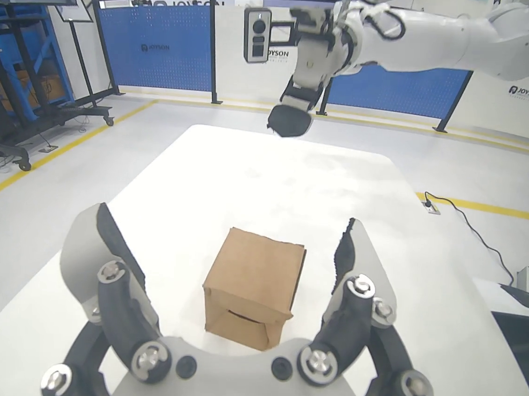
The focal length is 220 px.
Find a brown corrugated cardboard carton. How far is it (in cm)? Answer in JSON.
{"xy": [249, 286], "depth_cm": 18.6}
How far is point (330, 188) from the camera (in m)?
0.479
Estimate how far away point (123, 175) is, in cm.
160.0
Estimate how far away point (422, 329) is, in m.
0.256
